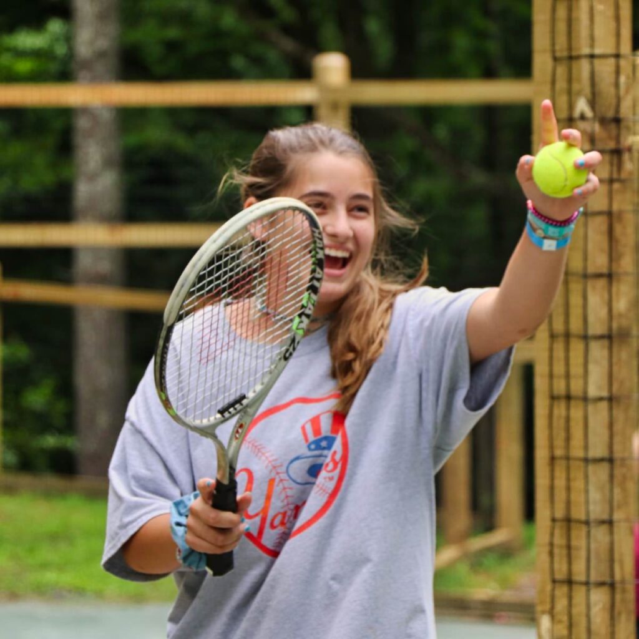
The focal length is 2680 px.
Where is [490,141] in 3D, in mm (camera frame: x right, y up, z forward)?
(1758, 1828, 27578)

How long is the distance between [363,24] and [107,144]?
19.3 feet

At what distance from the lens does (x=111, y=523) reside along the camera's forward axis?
16.9 ft

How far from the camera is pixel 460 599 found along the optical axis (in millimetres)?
12867

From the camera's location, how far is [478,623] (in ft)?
41.1

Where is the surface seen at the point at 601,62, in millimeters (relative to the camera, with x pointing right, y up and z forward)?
(582, 530, 5516)

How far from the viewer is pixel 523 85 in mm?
13305

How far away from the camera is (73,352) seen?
28609mm

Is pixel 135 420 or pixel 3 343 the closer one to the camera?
pixel 135 420

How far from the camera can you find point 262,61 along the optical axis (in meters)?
30.1

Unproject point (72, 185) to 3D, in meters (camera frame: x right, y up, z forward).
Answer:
(-2.54, 1.39, 27.59)

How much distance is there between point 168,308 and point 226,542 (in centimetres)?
46

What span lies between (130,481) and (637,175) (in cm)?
505

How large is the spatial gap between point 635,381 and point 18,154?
2136cm

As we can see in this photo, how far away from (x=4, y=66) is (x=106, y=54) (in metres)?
4.03

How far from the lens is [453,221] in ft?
83.9

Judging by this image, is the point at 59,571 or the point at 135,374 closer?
the point at 59,571

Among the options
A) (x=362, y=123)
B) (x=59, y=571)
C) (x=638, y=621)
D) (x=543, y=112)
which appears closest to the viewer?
(x=543, y=112)

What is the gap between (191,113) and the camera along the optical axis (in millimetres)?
28453

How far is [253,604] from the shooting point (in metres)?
4.93

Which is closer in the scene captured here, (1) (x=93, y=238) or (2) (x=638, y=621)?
(2) (x=638, y=621)

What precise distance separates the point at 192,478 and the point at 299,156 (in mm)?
699

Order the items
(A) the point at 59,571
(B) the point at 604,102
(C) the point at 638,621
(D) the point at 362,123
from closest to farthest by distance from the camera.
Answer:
(B) the point at 604,102, (C) the point at 638,621, (A) the point at 59,571, (D) the point at 362,123
